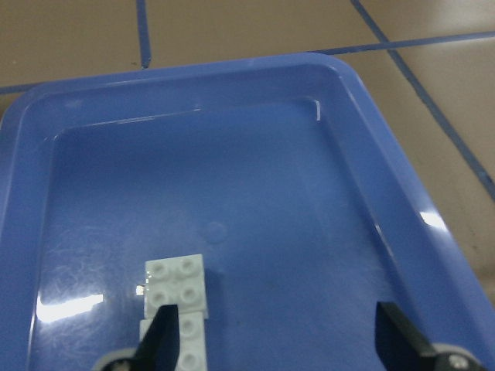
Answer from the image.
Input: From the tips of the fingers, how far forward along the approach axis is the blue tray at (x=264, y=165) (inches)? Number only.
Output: 4.8
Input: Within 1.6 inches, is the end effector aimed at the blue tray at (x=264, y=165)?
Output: No
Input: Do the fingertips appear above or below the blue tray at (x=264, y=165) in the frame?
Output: Below
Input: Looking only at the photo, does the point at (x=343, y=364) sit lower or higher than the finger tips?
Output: Lower
